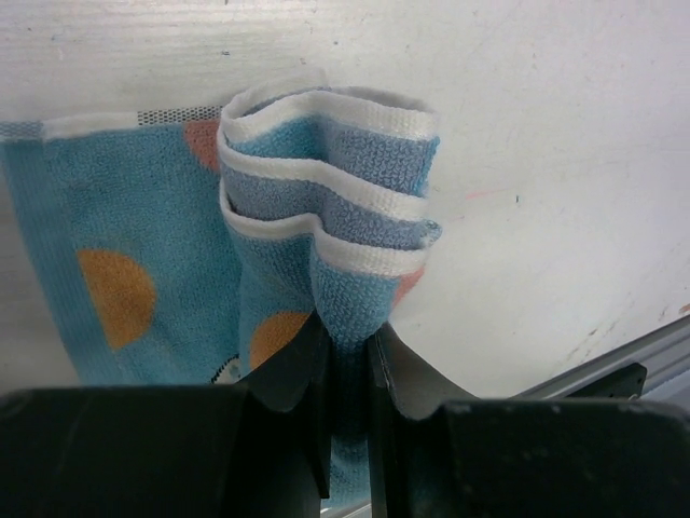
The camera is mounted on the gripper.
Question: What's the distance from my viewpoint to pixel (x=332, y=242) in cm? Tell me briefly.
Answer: Somewhere near 11.1 cm.

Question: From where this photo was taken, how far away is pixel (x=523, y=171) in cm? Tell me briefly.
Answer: The camera is 24.7 cm from pixel (x=523, y=171).

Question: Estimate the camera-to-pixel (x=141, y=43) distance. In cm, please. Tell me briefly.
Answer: I'd say 14.6 cm.

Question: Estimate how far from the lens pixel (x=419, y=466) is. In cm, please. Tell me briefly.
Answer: Close to 5.1 cm.

